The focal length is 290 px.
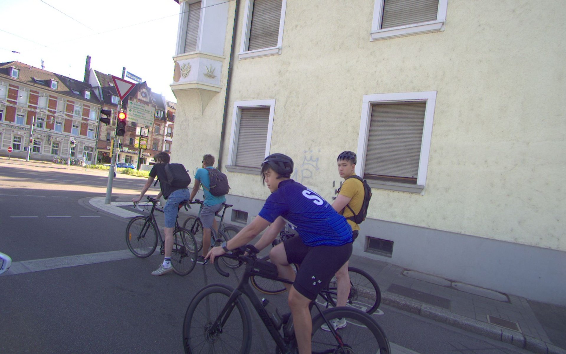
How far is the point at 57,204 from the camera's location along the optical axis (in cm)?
907

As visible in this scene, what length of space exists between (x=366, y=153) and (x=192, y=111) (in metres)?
6.10

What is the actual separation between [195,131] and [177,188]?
5.89m

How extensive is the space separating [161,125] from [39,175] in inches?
1996

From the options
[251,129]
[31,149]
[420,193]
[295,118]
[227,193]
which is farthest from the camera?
[31,149]

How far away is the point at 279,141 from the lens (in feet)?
26.2

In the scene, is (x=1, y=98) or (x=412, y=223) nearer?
(x=412, y=223)

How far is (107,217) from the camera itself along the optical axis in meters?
8.09

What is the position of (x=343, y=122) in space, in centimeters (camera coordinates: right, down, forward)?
(144, -146, 706)

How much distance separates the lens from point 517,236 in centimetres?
524

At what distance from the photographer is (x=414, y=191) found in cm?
609

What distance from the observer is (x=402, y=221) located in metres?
6.26

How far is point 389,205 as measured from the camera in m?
6.43

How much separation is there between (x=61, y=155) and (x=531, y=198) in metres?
62.0

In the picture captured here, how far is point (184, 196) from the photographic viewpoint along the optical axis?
4369mm

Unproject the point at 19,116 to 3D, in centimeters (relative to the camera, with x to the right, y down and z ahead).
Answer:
(-4092, -1008, 4497)

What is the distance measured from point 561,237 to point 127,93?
12159mm

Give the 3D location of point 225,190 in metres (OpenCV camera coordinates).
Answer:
(-1.01, 0.09, 4.98)

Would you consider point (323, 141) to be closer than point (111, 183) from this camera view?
Yes

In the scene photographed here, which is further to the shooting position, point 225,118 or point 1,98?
point 1,98

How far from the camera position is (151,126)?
11071 mm

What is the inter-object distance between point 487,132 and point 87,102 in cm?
6190

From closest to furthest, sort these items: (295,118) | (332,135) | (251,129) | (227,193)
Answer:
(227,193)
(332,135)
(295,118)
(251,129)
